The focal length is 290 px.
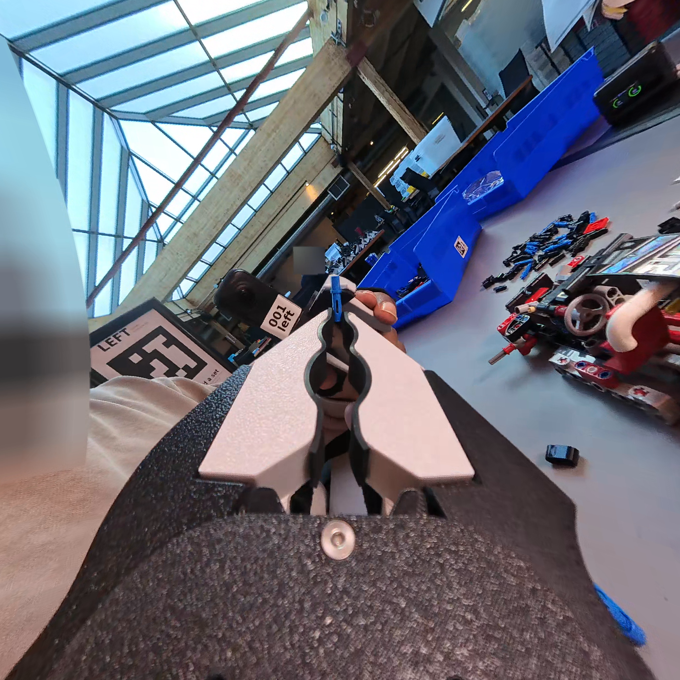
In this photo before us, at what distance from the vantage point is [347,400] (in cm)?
26.3

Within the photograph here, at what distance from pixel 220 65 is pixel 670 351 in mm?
6662

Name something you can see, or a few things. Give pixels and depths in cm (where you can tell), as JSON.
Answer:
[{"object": "small blue pin", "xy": [335, 300], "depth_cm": 14.6}, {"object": "long blue beam", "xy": [622, 618]}, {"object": "grey table", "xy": [515, 386], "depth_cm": 22.7}]

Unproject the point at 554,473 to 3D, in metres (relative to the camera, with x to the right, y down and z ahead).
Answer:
(0.121, 0.075, 0.161)

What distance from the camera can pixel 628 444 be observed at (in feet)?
0.473

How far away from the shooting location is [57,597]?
158mm

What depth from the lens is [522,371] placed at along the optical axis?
23.3 cm

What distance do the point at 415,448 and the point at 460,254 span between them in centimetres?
50.4

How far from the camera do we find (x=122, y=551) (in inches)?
2.02

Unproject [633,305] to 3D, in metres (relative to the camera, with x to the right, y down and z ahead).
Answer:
(0.126, -0.015, 0.123)

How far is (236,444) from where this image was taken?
7.0cm

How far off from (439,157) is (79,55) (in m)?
4.809

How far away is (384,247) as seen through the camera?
11.195ft

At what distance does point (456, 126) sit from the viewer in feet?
13.101

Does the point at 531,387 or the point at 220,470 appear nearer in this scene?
the point at 220,470

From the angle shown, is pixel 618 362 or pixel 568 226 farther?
pixel 568 226

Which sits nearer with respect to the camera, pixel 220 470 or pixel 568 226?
pixel 220 470

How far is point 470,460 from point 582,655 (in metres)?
0.032
